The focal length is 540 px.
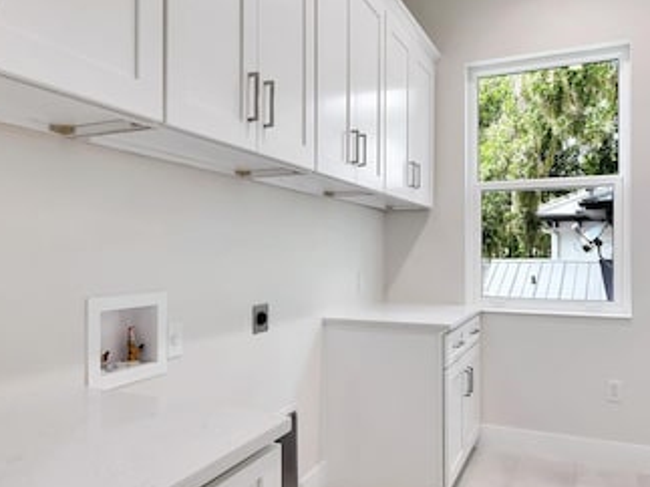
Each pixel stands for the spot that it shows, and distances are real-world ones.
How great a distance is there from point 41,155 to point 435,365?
181cm

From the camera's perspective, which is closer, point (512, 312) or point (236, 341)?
point (236, 341)

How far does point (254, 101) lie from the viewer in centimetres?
155

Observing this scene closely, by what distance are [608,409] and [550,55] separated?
2.08 meters

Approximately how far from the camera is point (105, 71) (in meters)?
1.09

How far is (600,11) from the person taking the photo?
3.08 meters

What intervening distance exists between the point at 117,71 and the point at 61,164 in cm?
38

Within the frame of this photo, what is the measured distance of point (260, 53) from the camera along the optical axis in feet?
5.24

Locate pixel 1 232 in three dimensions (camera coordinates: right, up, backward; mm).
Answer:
(-736, 23, -1223)

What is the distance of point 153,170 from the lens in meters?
1.67

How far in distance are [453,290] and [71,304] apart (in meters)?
2.49

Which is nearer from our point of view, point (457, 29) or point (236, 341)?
point (236, 341)

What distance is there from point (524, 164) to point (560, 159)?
21cm

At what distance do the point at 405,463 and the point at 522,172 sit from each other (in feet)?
6.26

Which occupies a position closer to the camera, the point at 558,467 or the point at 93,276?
the point at 93,276

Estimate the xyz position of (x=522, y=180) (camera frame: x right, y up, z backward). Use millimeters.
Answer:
(1215, 384, -3305)

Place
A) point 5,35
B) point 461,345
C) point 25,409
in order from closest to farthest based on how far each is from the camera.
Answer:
point 5,35
point 25,409
point 461,345

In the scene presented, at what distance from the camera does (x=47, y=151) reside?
1342mm

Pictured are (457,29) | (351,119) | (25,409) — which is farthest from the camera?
(457,29)

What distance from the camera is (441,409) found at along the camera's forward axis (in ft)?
7.93

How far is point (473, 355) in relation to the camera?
3059 mm

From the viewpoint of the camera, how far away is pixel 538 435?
310 centimetres

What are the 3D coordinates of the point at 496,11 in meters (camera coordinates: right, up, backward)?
(1.05, 1.42, -3.32)
